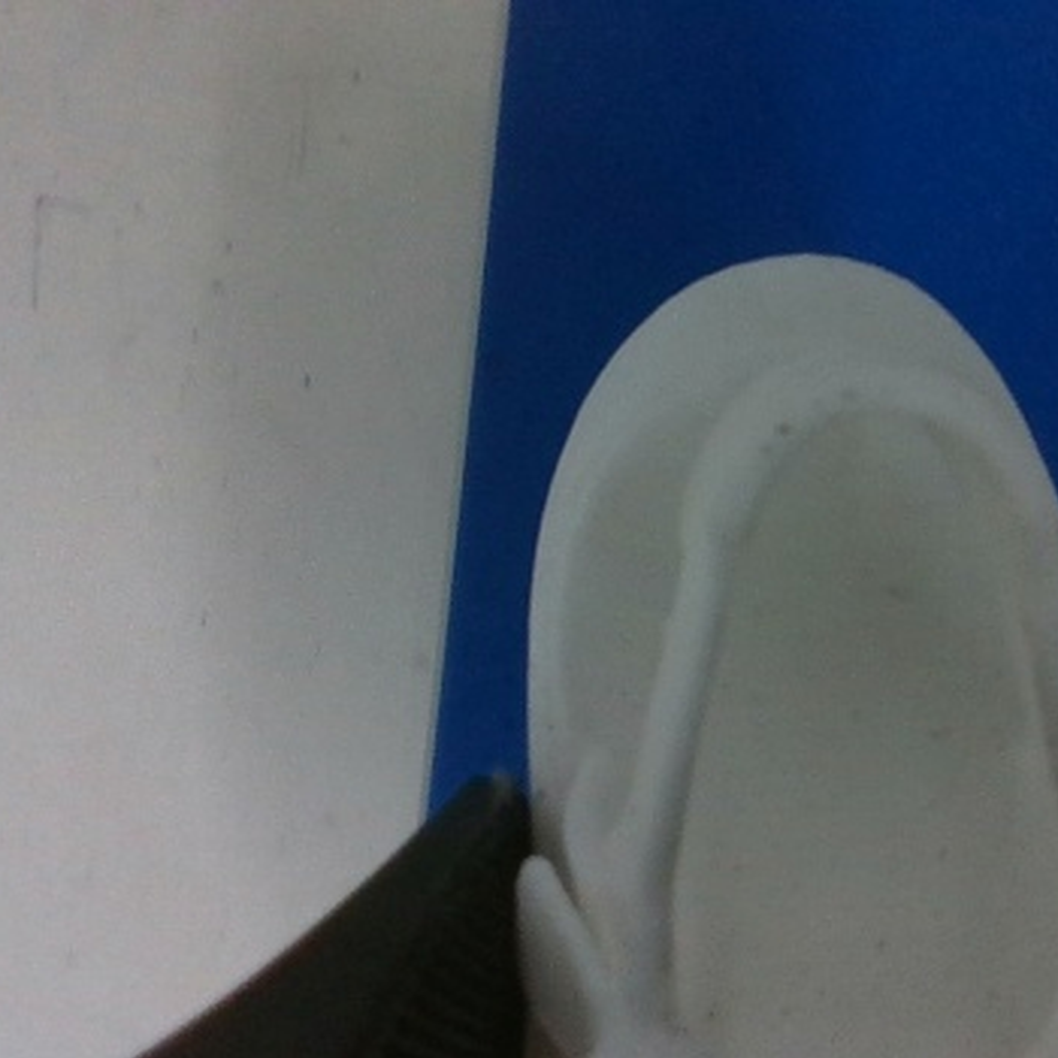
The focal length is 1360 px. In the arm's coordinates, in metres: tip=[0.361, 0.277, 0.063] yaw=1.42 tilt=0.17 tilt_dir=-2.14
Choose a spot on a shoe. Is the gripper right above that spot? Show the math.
Shoe: pixel (817, 875)
Where the gripper would land: (798, 919)
Offset right in the image ≈ 0.002 m
Offset up in the image ≈ 0.006 m
Image right, in the arm's axes = (cos(yaw), sin(yaw)) = (cos(1.42), sin(1.42)) = (0.150, 0.989)
Image up, in the arm's axes = (-sin(yaw), cos(yaw)) = (-0.989, 0.150)
Move = offset right * image right + offset up * image up = 0.002 * (0.150, 0.989) + 0.006 * (-0.989, 0.150) = (-0.006, 0.003) m
Goal = tip + move = (0.361, 0.277) + (-0.006, 0.003) = (0.355, 0.280) m
Length of the move = sqrt((-0.006)^2 + 0.003^2) = 0.007 m
Lined up (within 0.02 m)? 0.007 < 0.02, so yes
